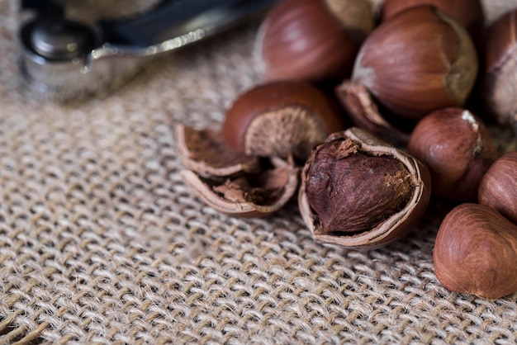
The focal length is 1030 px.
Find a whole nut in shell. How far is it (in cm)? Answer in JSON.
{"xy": [361, 191], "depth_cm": 15.8}
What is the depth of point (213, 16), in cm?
20.6
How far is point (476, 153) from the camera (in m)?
0.17
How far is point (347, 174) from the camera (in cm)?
15.9
